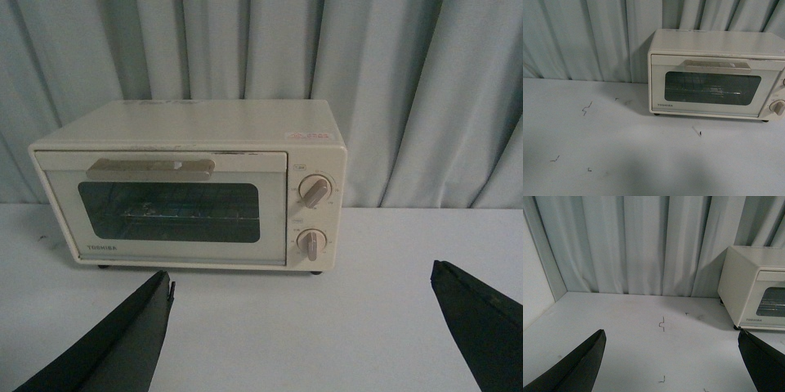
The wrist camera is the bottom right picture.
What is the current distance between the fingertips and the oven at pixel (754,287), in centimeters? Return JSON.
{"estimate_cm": 36.5}
